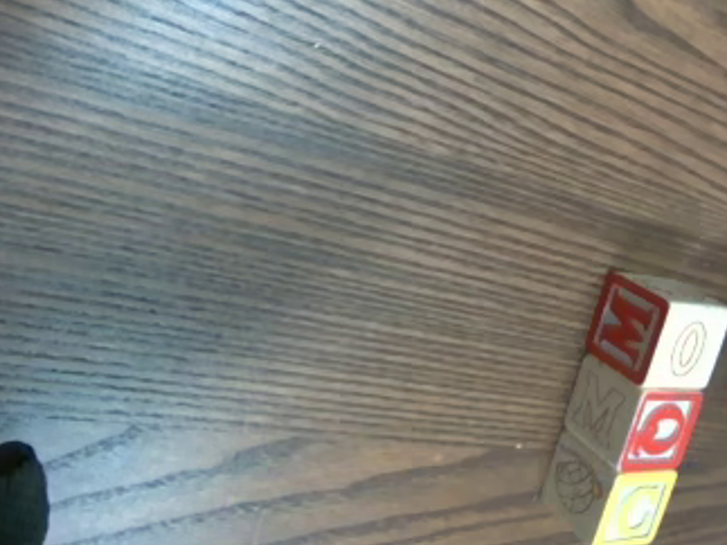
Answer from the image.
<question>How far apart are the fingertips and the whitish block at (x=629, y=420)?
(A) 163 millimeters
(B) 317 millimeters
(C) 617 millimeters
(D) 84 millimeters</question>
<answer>(A)</answer>
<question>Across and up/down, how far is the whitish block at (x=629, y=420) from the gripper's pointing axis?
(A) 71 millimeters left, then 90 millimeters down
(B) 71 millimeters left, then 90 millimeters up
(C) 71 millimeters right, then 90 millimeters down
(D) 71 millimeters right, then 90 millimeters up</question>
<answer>(C)</answer>
